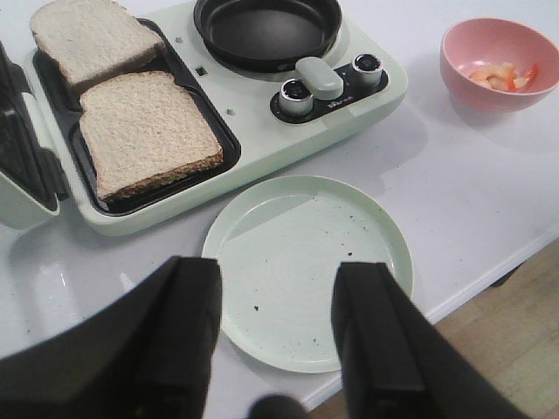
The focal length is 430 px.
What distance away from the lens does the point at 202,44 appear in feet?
1.571

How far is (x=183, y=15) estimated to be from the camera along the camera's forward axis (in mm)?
508

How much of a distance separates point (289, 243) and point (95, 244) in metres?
0.181

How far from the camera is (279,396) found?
330mm

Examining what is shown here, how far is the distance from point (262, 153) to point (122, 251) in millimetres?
159

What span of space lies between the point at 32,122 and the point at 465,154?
0.434m

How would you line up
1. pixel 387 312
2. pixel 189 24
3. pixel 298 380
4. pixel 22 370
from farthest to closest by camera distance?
pixel 189 24 → pixel 298 380 → pixel 387 312 → pixel 22 370

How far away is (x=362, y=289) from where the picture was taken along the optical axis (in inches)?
3.94

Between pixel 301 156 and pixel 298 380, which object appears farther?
pixel 301 156

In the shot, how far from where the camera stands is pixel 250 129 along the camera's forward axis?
0.411m

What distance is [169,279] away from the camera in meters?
0.101

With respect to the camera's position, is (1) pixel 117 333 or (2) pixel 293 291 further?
(2) pixel 293 291

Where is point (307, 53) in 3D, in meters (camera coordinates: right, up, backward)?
(0.028, 0.143, -0.450)

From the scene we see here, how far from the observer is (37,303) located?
0.372m

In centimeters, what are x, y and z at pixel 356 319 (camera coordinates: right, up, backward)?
(1.6, -2.7, -9.0)

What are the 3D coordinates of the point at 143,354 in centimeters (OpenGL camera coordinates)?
(-2.5, -3.0, -7.9)

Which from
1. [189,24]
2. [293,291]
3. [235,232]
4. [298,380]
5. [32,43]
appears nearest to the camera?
[298,380]

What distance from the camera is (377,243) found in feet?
1.325

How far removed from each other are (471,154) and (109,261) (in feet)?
1.278

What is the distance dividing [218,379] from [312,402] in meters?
0.074

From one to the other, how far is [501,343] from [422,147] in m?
0.902

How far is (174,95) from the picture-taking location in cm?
42.0

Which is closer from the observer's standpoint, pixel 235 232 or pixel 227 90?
pixel 235 232
